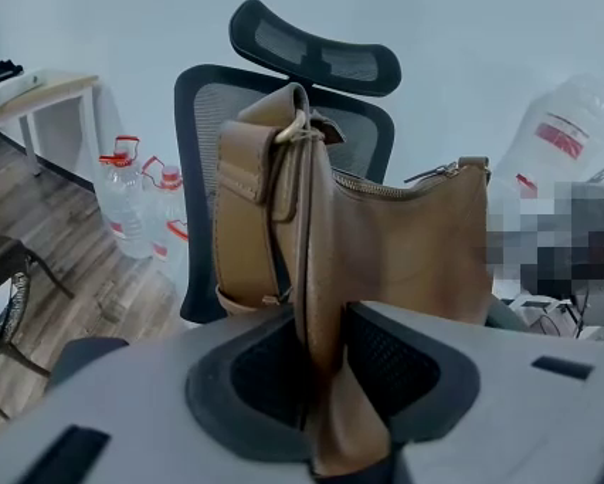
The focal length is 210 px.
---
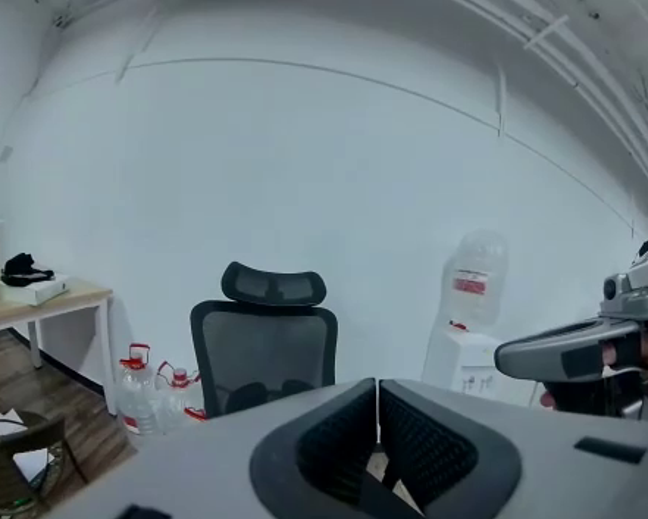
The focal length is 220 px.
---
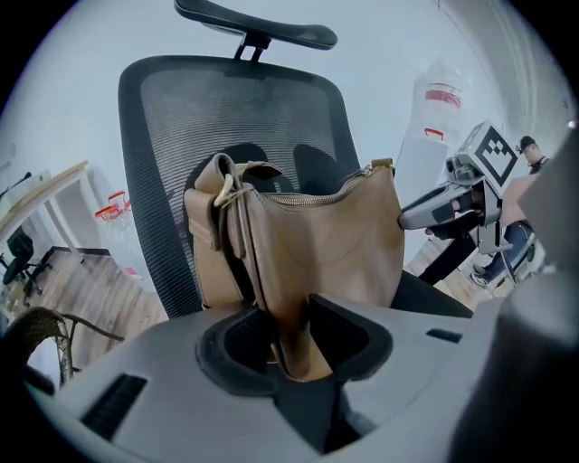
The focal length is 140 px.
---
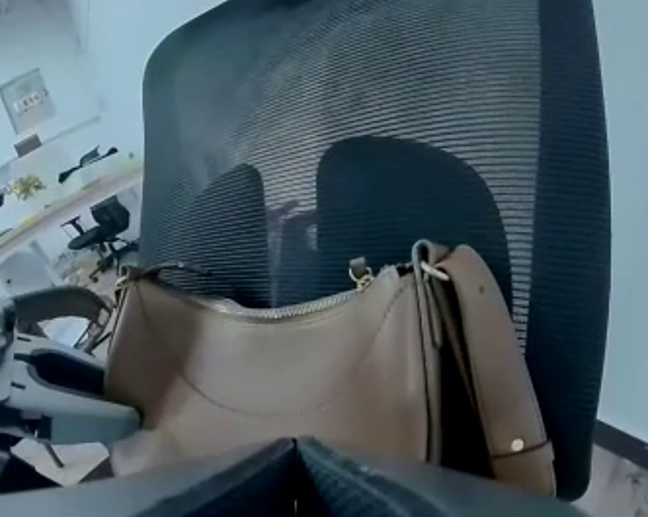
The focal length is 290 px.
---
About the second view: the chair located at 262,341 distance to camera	29.3 in
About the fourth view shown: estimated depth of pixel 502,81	7.4 in
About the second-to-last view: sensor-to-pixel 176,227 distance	5.3 in
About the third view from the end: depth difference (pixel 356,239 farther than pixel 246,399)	17.2 in
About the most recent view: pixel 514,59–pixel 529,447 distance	10.2 in
